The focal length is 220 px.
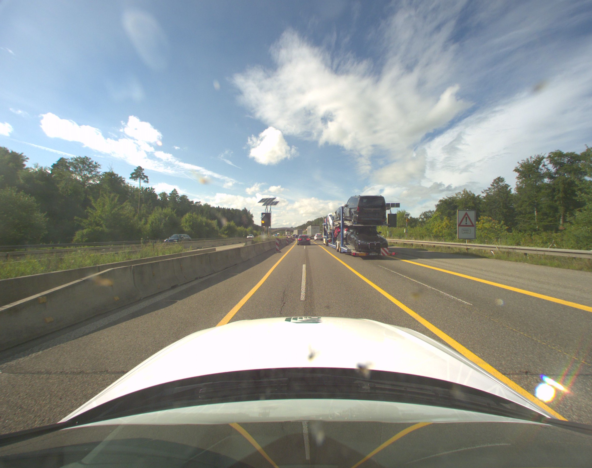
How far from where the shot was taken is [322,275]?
8091 mm

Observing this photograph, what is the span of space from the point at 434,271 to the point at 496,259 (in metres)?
5.98

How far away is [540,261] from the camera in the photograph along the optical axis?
33.0 ft

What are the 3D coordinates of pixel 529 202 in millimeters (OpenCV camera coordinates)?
(59761, -7690, 57660)

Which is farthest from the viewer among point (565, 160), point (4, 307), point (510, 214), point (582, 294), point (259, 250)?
point (510, 214)

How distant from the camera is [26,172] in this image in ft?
134

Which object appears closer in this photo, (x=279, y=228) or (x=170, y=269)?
(x=170, y=269)

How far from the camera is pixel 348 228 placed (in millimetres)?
17562

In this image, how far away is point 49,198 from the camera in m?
43.8

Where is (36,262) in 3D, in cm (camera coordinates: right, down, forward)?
(-586, 66, 492)

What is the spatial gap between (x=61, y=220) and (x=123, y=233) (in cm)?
2774

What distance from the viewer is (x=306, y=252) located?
18.7 m

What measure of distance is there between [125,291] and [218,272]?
4.08 m

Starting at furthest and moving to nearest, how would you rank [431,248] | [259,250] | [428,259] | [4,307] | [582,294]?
1. [431,248]
2. [259,250]
3. [428,259]
4. [582,294]
5. [4,307]

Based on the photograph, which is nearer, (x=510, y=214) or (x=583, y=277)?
(x=583, y=277)

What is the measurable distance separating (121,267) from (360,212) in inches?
443

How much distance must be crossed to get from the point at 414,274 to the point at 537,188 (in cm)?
7496

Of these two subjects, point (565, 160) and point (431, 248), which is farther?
point (565, 160)

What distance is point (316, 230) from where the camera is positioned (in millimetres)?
63849

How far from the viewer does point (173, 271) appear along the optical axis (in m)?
6.76

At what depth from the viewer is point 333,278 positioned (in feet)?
24.7

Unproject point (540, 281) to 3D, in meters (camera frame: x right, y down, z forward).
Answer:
(7.21, 1.44, 6.64)

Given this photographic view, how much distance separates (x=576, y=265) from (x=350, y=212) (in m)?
10.6
